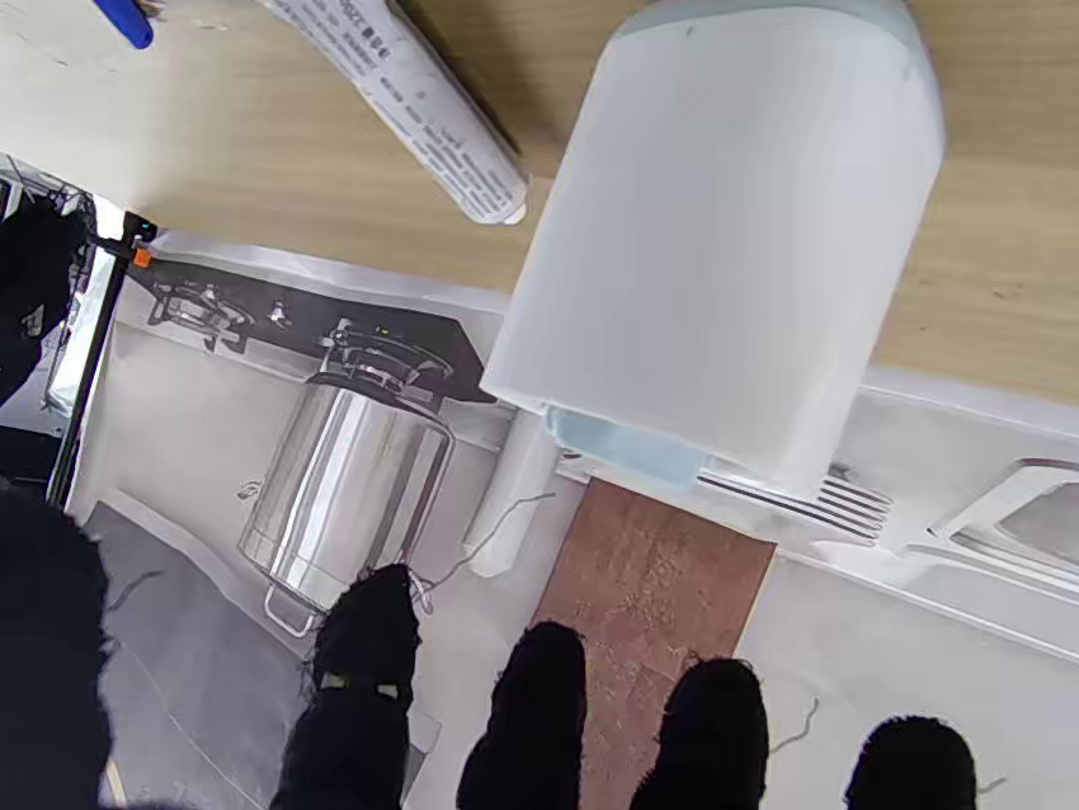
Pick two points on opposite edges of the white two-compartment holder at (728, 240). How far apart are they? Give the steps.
Real size ≈ 9.2 cm
Edge pixels: (564, 161), (895, 284)
Size in the image = sqrt((895 - 564)^2 + (284 - 161)^2) = 353 px
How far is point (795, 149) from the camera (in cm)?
15.6
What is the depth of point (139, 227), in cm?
103.5
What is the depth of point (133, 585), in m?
0.980
